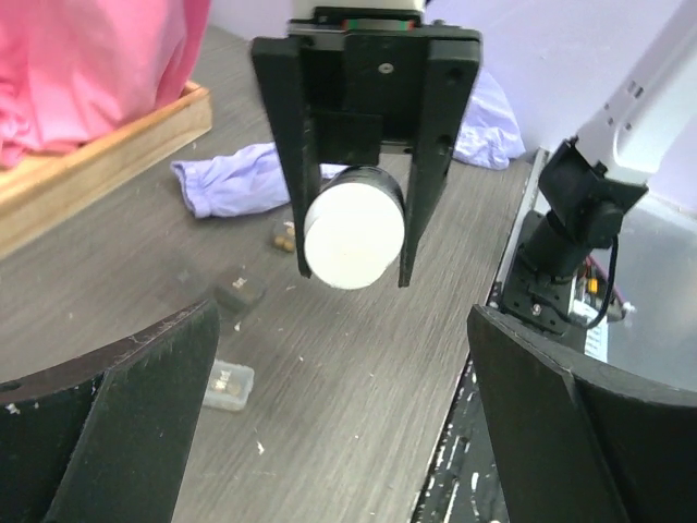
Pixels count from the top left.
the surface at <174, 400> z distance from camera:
11.2 centimeters
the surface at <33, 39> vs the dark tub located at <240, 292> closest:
the dark tub located at <240, 292>
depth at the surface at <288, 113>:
20.3 centimeters
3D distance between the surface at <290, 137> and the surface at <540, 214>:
46.0 centimeters
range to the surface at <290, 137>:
21.0 centimeters
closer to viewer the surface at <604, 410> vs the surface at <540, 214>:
the surface at <604, 410>
